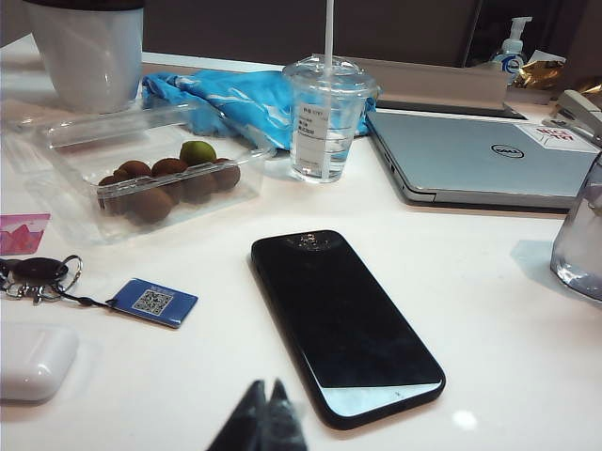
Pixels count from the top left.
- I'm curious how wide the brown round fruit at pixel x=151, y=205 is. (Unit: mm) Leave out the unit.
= 30
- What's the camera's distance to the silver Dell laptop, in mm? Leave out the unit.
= 507
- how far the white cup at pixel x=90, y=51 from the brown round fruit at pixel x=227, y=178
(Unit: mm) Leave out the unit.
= 263
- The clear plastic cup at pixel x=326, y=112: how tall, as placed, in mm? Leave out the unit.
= 112
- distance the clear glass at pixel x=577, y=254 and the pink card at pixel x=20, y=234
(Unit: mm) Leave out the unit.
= 442
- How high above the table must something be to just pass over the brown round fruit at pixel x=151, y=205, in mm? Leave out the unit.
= 43
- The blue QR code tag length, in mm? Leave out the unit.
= 51
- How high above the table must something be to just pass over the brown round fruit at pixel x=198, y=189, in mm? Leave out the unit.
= 43
